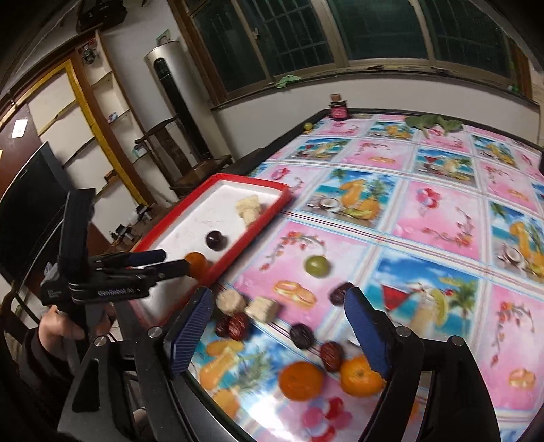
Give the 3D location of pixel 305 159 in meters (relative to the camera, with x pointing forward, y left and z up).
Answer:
(0.440, -0.062, 0.164)

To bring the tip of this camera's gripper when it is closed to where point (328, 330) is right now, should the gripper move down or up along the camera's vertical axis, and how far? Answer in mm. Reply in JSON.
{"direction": "down", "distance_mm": 55}

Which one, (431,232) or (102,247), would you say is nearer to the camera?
(431,232)

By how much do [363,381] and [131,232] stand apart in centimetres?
196.5

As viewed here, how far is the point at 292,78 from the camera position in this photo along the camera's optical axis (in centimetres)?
127.3

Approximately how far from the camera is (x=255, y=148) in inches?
77.48

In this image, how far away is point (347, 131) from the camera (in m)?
0.500

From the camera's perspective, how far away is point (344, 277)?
8.48 inches

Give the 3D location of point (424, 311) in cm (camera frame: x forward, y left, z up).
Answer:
(15.4, -14.0, -7.5)

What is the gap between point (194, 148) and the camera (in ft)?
5.572

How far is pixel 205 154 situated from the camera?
1.780 meters

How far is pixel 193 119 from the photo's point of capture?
1573 millimetres

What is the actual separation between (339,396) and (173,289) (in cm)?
26.1

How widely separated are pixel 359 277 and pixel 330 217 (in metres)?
0.106

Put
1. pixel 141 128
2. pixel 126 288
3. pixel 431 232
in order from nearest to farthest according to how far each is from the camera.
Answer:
pixel 126 288 < pixel 431 232 < pixel 141 128

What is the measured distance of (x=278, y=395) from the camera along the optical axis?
0.146 meters

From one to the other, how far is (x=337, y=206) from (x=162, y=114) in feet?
6.719

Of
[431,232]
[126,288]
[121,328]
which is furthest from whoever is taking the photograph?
[121,328]

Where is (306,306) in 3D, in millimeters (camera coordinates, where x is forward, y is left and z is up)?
(207, -30, -75)

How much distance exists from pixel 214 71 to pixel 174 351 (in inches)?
91.45

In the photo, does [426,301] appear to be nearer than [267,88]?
Yes

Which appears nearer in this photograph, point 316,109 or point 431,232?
point 431,232

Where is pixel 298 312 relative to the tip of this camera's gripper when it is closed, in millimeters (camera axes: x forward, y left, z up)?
(76, -20, -44)

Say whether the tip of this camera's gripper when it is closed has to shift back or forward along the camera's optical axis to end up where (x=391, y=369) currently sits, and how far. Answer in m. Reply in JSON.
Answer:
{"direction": "back", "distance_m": 0.072}

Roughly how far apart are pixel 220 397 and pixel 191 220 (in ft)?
1.063

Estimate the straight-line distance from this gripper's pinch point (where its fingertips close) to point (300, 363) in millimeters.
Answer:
72

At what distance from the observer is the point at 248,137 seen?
189.7 centimetres
